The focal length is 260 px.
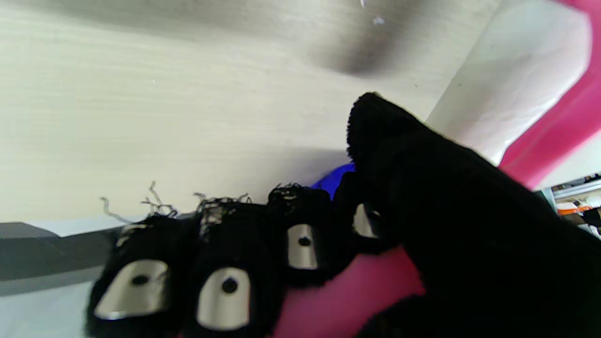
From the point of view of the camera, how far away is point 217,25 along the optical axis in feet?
0.407

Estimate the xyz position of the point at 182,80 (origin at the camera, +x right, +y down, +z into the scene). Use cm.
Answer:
(-6.6, -5.5, 15.3)

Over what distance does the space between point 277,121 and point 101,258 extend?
1.324 ft

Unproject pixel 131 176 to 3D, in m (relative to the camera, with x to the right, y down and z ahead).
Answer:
(-0.164, 0.004, 0.259)

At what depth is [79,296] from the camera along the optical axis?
15.22 inches

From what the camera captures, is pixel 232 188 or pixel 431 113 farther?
pixel 232 188

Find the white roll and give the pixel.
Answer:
(512, 89)

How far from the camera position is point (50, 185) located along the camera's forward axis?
0.245m

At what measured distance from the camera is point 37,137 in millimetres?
177

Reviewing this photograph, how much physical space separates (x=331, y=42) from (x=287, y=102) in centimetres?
5.7

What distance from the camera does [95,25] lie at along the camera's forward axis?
113 mm

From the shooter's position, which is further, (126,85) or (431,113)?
(431,113)

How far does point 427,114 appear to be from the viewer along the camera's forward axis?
24.6 cm

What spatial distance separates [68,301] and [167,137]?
0.369 m

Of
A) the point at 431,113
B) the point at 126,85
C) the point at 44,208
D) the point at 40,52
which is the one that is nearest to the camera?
the point at 40,52

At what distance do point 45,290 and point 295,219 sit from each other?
0.493m

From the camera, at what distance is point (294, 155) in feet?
0.928

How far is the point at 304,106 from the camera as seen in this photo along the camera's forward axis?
0.200 m
